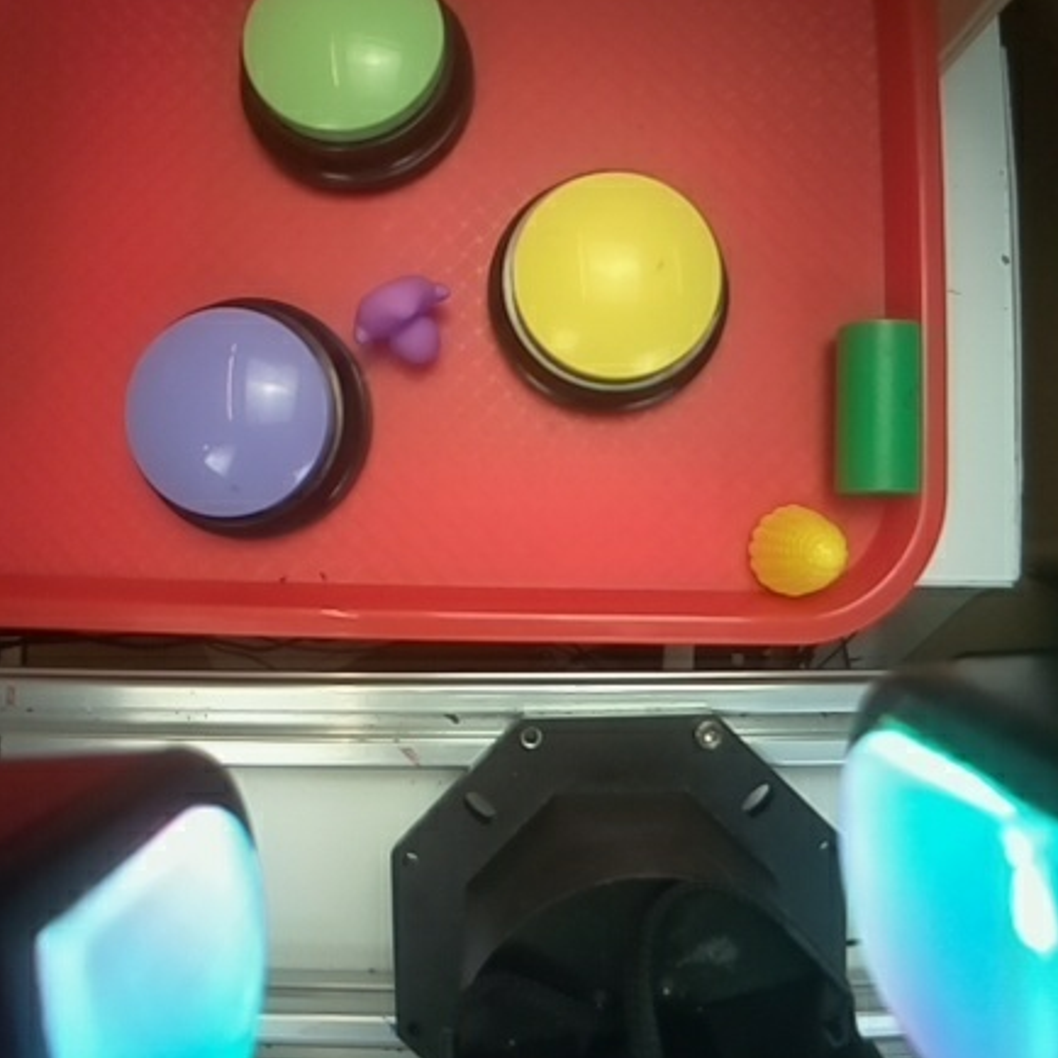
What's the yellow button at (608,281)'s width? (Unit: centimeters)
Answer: 7.3 centimeters.
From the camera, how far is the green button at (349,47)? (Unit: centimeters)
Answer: 26.9 centimeters.
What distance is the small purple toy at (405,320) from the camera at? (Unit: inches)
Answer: 10.7 inches.
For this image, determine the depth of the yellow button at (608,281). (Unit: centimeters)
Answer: 26.6 centimeters.
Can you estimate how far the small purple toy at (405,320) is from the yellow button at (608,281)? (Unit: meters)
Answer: 0.069 meters.
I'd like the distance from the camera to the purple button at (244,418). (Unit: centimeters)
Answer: 26.5 centimeters.
